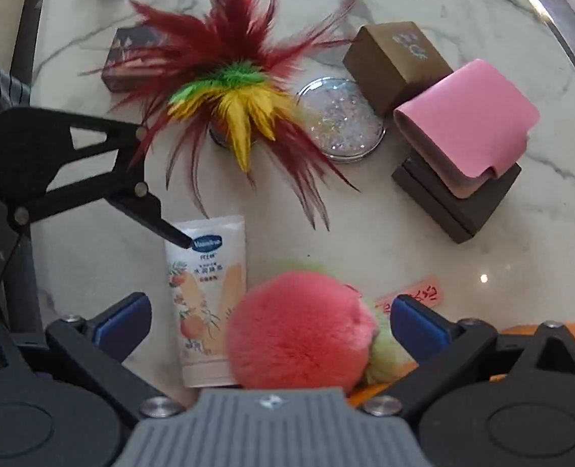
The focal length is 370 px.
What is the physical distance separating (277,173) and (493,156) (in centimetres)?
15.3

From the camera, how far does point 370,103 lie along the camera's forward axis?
0.274 m

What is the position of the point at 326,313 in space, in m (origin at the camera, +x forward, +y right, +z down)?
(0.193, 0.020, 0.042)

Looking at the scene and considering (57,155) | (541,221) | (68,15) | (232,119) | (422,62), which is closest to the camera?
(57,155)

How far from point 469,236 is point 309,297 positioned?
0.129m

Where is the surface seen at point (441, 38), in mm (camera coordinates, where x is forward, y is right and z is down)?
(312, 153, -187)

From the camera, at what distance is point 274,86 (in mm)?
197

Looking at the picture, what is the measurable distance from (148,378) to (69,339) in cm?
17.9

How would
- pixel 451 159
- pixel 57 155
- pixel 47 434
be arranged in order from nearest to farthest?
pixel 47 434
pixel 57 155
pixel 451 159

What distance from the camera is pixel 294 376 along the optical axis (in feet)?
0.612

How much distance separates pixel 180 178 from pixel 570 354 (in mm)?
258

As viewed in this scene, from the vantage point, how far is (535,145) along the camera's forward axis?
290mm

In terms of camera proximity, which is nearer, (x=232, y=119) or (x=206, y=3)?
(x=232, y=119)

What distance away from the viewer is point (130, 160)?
0.163m

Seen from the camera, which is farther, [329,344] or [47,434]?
[329,344]

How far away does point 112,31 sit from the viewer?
30.0 centimetres

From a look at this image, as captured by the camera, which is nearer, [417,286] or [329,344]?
[329,344]

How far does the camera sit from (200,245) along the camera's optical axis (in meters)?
0.250

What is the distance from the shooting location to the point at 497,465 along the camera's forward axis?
0.042 meters

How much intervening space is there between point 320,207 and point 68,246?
0.627ft

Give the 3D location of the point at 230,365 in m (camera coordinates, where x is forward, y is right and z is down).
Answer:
(0.207, -0.032, 0.076)

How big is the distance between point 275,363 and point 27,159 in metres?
0.154

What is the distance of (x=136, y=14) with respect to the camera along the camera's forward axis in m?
0.306
